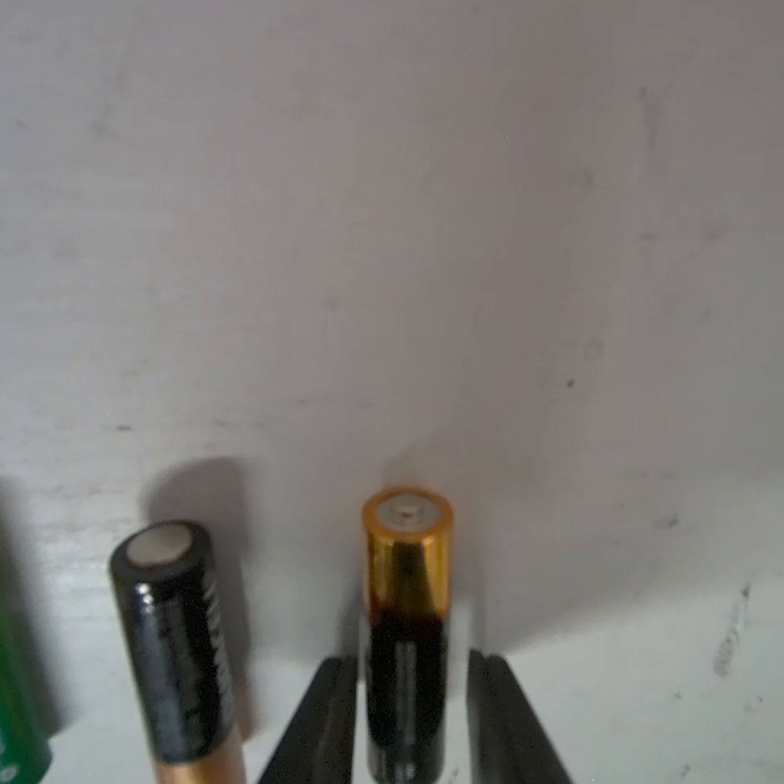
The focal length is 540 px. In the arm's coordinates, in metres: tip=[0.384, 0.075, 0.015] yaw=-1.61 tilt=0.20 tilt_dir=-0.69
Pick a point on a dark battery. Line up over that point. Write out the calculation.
Dark battery: at (160, 562)
Where the gripper would land: (407, 686)
Error right in the picture ≈ -0.034 m
Error up in the picture ≈ 0.032 m
Picture right, in the arm's axes = (cos(yaw), sin(yaw)) = (cos(-1.61), sin(-1.61)) = (-0.039, -0.999)
Picture up, in the arm's axes = (-sin(yaw), cos(yaw)) = (0.999, -0.039)
Move = error right × picture right + error up × picture up = -0.034 × (-0.039, -0.999) + 0.032 × (0.999, -0.039) = (0.033, 0.033) m
Target = tip + move = (0.384, 0.075) + (0.033, 0.033) = (0.417, 0.108) m
Length of the move = √(0.033² + 0.033²) = 0.047 m
Lined up already (within 0.02 m)? 0.047 ≥ 0.02, so no
